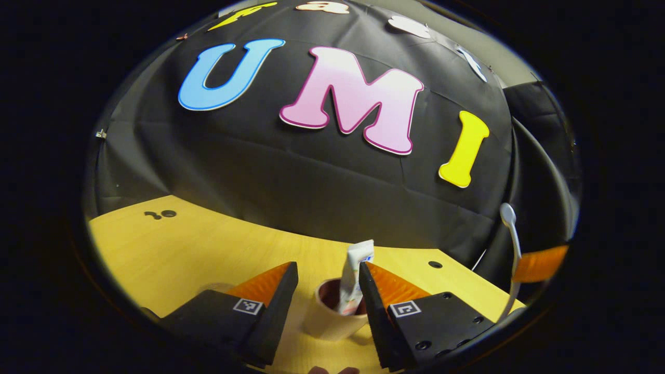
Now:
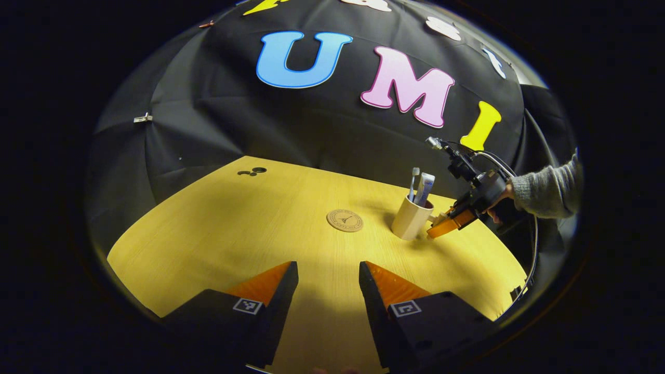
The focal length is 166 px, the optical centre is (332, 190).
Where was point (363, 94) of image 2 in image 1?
[284, 110]
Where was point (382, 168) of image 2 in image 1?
[322, 219]
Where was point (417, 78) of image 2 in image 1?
[369, 81]
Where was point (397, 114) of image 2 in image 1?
[337, 137]
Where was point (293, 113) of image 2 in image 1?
[205, 144]
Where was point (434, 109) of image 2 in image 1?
[395, 126]
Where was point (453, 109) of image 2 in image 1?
[425, 125]
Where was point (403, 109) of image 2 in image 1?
[346, 128]
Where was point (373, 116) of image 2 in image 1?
[300, 142]
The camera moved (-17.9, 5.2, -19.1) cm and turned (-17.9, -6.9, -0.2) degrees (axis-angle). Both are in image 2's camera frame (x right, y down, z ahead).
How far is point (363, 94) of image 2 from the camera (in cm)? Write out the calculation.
Same point in image 1: (284, 110)
Lens distortion: too large to triangulate
Depth by eye ≈ 47.2 cm
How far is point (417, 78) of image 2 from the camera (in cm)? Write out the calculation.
Same point in image 1: (369, 81)
Lens distortion: too large to triangulate
Depth by eye ≈ 41.3 cm
